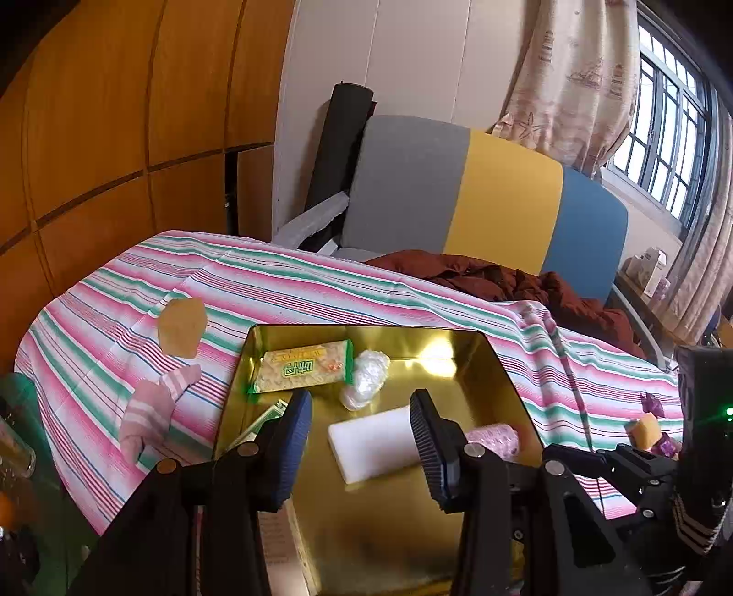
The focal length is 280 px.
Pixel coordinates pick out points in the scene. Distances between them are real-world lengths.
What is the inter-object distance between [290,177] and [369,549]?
1.430 metres

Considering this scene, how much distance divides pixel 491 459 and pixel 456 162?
0.973 metres

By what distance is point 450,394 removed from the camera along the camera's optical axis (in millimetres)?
304

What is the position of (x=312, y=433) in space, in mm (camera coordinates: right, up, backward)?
(-45, -107, -247)

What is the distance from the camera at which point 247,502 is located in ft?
0.192

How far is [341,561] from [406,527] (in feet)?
0.199

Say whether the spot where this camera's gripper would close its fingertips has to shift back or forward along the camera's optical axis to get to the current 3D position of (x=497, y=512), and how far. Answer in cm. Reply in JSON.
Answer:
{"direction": "back", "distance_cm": 8.0}

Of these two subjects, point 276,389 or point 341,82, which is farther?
point 341,82

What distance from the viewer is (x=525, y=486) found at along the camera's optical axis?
0.198 feet

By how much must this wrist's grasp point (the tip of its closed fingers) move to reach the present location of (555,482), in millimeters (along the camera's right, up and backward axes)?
(55, -11, 75)

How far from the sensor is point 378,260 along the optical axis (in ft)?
2.472

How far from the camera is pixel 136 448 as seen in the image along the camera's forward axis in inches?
6.93

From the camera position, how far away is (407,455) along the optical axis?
0.736 feet

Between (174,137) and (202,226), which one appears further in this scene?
(202,226)

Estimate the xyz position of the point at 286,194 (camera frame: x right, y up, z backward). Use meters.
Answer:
(-0.376, 0.637, -1.296)

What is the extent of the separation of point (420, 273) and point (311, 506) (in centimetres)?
55.9

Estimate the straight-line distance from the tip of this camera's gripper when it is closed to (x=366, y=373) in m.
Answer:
0.142

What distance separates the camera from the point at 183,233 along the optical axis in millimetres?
566

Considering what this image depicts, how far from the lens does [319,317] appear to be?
38.2 cm

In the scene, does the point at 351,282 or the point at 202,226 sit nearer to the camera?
the point at 351,282

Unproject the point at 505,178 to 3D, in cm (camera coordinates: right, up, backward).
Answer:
(49.1, 48.1, -77.5)

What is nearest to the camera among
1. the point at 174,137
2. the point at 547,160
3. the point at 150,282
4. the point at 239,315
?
the point at 239,315

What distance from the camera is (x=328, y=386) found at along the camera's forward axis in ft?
0.961

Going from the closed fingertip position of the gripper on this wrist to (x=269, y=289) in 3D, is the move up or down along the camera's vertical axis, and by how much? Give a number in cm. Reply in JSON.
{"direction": "up", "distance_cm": 8.3}

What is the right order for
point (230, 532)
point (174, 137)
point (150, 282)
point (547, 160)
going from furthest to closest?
point (547, 160), point (174, 137), point (150, 282), point (230, 532)

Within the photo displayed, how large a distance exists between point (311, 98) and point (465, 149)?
2.428ft

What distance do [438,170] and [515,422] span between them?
0.856m
